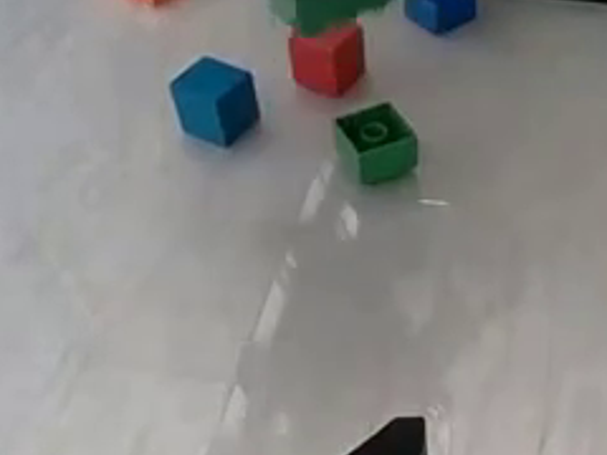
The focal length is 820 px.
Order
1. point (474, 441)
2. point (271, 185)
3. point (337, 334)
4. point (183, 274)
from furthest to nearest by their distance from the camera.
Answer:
point (271, 185) > point (183, 274) > point (337, 334) > point (474, 441)

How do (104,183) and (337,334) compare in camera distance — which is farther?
(104,183)

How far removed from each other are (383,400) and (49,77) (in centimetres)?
29.4

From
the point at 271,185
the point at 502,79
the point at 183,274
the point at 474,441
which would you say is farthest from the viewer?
the point at 502,79

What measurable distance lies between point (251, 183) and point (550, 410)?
0.192 metres

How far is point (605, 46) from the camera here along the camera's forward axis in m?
0.476

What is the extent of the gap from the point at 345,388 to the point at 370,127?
0.454 feet

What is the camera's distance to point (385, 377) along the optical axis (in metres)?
0.332

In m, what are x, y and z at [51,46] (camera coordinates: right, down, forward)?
(-0.145, -0.105, 0.530)

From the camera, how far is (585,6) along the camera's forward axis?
50.8 cm

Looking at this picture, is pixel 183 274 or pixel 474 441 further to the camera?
pixel 183 274

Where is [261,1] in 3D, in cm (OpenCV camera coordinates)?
(-2.3, -14.0, 54.4)

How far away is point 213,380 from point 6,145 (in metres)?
0.200

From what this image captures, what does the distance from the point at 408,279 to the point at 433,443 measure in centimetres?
8.5

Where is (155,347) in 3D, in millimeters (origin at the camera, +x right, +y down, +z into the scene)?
(-61, 52, 359)

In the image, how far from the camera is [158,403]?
1.112ft

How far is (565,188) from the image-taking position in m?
0.398

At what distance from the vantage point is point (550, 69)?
46.6 centimetres

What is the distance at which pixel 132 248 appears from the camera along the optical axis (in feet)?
1.318

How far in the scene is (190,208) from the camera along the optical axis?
417 mm

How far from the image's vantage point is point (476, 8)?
0.503 meters

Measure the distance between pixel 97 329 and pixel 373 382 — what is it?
12.3 cm
